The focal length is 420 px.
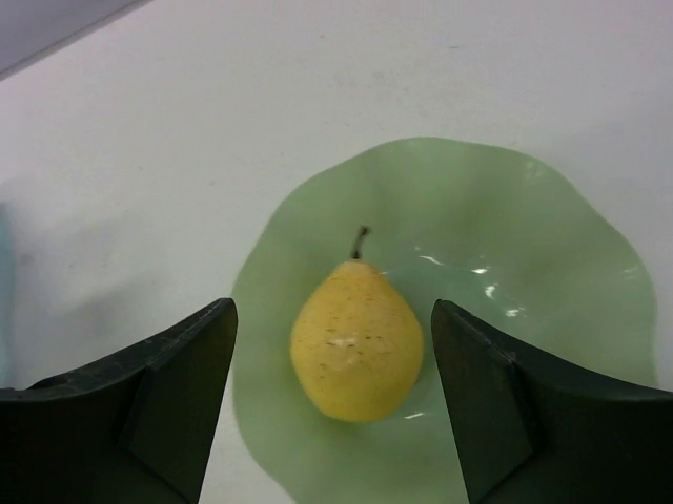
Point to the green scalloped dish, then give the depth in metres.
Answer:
[547, 242], 0.224 metres

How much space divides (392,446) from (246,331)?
4.26 inches

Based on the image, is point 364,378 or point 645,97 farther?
point 645,97

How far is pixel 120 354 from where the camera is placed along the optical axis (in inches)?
3.67

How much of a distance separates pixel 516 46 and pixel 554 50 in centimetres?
2.7

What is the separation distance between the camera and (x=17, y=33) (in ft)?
1.602

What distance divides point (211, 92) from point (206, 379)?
34.1 cm

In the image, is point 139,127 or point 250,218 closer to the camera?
point 250,218

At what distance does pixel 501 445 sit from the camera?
0.288ft

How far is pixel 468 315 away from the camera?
12.3 cm

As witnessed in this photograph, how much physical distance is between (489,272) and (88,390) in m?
0.227

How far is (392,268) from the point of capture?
0.899 feet

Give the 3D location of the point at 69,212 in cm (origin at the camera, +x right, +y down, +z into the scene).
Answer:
(-25.2, -3.6, 39.3)

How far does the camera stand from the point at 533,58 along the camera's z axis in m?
0.312

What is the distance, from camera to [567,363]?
8.7cm

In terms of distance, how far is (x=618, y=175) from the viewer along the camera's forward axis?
10.60 inches

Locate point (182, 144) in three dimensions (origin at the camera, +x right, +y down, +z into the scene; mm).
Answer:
(-139, -98, 381)

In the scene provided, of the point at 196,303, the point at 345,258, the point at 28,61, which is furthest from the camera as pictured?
the point at 28,61
